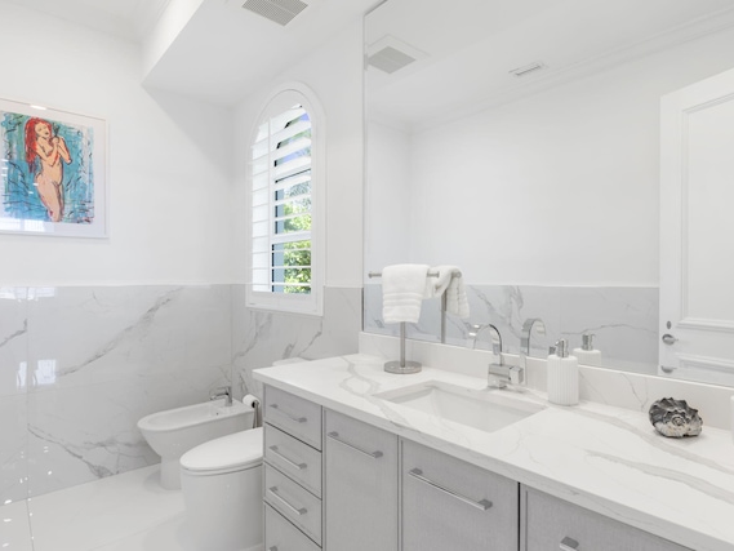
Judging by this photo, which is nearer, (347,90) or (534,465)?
(534,465)

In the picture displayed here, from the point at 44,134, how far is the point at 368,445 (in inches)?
97.3

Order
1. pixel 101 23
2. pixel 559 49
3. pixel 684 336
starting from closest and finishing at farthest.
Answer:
pixel 684 336
pixel 559 49
pixel 101 23

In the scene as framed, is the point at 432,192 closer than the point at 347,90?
Yes

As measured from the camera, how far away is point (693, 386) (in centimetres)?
107

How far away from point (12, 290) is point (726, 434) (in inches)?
119

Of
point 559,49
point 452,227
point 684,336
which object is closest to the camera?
point 684,336

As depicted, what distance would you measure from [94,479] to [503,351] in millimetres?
2487

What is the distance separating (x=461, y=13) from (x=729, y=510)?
174 cm

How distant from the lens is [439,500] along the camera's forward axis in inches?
39.2

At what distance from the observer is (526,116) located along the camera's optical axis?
57.5 inches

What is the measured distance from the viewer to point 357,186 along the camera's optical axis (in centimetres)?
208

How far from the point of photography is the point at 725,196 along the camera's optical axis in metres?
1.03

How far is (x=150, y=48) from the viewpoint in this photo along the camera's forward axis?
253 cm

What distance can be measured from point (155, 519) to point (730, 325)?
2493 mm

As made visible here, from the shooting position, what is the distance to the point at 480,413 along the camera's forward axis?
1.38 m

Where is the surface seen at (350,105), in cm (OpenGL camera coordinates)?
(-8, 84, -211)

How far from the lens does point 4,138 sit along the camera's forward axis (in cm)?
226

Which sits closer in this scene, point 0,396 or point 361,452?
point 361,452

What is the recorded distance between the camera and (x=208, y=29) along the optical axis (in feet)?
6.89

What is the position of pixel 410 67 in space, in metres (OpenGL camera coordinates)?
(0.19, 0.90, -1.86)

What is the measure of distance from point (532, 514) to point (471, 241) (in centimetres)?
100

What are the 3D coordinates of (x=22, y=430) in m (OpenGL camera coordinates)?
(-1.84, -0.83, -2.32)
